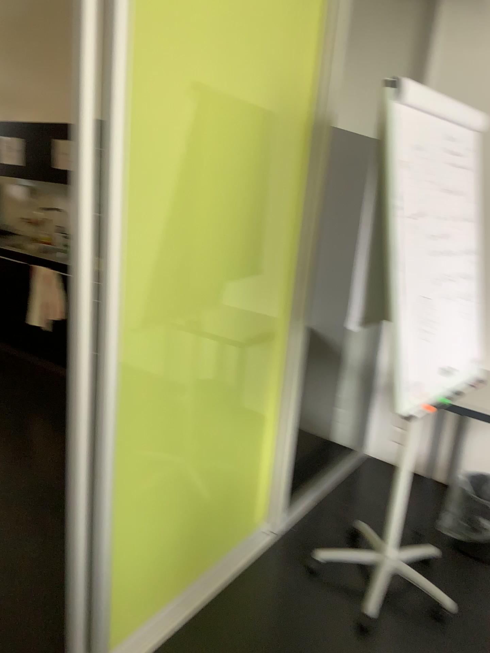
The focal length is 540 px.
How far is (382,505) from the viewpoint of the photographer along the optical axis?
2904 millimetres

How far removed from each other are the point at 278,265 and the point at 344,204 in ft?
4.13

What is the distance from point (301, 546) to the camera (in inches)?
97.5

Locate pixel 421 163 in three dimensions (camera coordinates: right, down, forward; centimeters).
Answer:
(60, -53, 185)

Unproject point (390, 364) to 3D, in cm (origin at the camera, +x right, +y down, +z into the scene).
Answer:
(85, 26, 317)

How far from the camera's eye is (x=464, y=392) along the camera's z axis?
89.5 inches

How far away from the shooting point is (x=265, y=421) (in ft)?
7.36

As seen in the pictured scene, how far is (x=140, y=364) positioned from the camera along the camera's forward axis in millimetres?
1598

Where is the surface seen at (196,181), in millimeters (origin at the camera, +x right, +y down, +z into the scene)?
(-147, -427, 1680)

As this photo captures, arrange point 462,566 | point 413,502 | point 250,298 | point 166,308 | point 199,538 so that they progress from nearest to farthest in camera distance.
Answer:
point 166,308
point 250,298
point 199,538
point 462,566
point 413,502

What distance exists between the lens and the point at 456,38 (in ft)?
9.12

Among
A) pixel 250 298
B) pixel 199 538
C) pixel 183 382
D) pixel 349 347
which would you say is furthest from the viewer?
pixel 349 347

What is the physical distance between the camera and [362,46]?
298 cm

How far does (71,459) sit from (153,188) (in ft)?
2.71

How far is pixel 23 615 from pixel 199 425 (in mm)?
932

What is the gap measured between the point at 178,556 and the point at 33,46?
417cm

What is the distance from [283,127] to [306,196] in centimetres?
30

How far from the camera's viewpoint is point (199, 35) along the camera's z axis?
1.60 metres

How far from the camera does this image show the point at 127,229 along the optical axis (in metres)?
1.43

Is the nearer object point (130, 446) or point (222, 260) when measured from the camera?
point (130, 446)

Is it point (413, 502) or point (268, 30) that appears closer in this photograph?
point (268, 30)

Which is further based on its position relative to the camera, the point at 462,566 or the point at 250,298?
the point at 462,566

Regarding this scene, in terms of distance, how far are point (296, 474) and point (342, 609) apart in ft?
3.20
